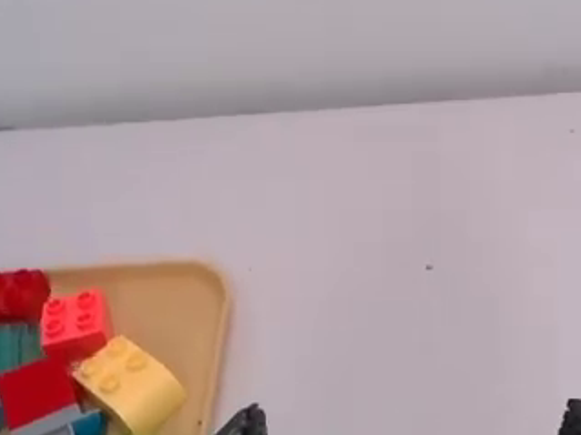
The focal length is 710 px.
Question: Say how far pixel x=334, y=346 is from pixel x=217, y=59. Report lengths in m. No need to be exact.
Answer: The distance is about 0.29 m.

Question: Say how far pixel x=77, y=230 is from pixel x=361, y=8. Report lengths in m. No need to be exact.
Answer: The distance is about 0.26 m.

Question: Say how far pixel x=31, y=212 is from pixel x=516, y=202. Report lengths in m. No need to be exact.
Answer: The distance is about 0.33 m.

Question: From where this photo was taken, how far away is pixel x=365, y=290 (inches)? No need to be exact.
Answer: About 17 in.

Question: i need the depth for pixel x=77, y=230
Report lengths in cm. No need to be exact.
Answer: 50 cm from the camera.

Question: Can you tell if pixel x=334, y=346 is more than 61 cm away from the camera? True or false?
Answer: False

